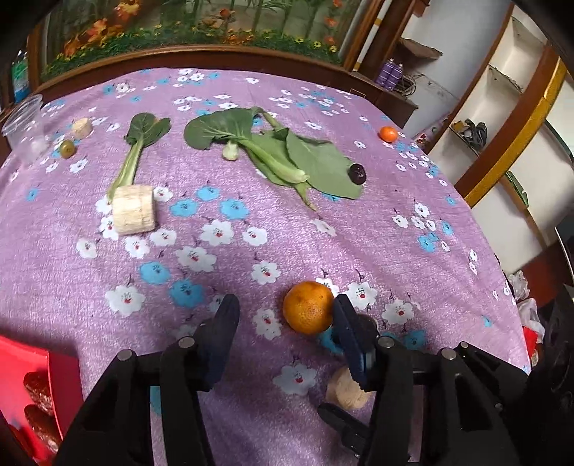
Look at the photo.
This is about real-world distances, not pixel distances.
How far is pixel (339, 279) to pixel (236, 264)?
Around 3.1 inches, point to point.
Give the depth of pixel (117, 248) relative to the camera.
About 5.0 inches.
What's the camera depth reading for pixel (236, 264)?
Estimated at 5.9 inches.
Which of pixel (313, 254) and pixel (269, 310) is at the front, depth-wise?
It's pixel (269, 310).
Give me the range from the camera to pixel (339, 279).
Pixel (339, 279) sits about 6.5 inches away.
Depth estimate for pixel (265, 161), please.
It's roughly 8.1 inches from the lens.
Checking: how far is pixel (97, 214) from my camera right now?
Approximately 5.3 inches.
Give me the direct distance from pixel (265, 161) to pixel (97, 214).
6.5 inches
